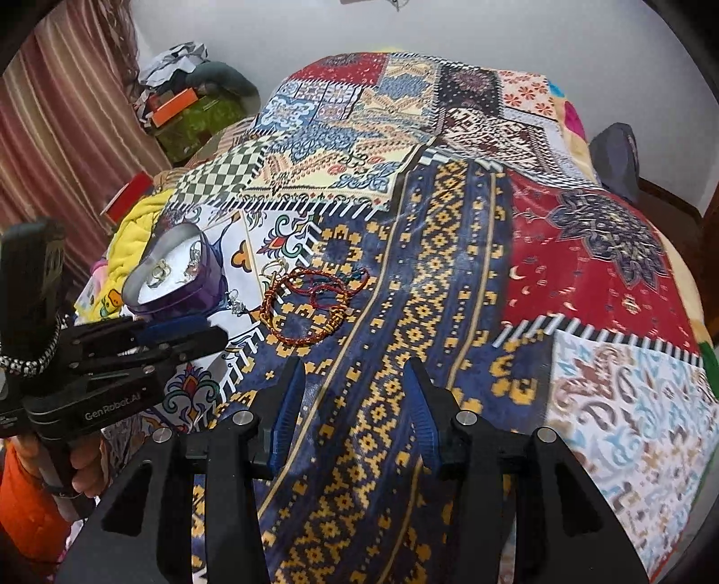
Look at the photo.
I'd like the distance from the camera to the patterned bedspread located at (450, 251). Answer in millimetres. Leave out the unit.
183
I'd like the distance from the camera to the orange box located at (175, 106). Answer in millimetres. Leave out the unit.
1007
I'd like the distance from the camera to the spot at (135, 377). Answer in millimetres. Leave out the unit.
104
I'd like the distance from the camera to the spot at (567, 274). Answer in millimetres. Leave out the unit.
118
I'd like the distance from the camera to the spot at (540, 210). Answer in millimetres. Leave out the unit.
166
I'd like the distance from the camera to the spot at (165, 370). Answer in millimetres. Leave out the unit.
128
